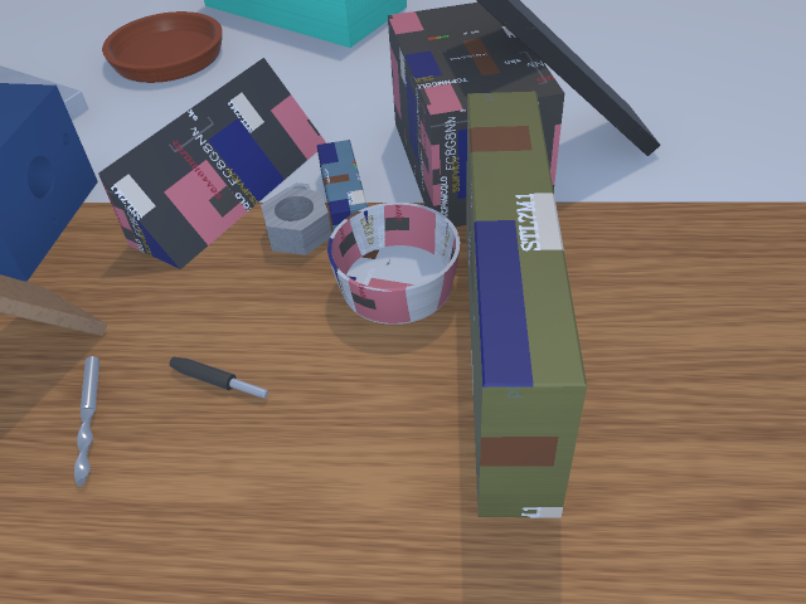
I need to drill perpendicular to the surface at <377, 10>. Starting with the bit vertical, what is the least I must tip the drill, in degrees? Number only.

90

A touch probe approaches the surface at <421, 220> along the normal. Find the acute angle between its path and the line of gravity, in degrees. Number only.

82

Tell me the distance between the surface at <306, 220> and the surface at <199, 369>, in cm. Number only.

9.6

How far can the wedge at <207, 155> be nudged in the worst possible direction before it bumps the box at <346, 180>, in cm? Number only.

1.4

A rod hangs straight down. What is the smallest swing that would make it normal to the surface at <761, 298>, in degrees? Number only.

0

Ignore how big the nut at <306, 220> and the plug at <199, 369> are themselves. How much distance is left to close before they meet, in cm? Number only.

8.0

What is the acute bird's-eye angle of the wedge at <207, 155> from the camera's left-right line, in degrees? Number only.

58

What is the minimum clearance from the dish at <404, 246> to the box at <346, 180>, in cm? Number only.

0.9

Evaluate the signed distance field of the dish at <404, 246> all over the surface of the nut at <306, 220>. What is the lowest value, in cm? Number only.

2.0

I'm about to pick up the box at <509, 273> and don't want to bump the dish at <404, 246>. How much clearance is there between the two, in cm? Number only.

0.4

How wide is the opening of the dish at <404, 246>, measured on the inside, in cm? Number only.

5.8

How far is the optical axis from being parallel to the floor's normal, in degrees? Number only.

44

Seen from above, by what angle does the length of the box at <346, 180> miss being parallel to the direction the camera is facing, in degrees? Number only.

8

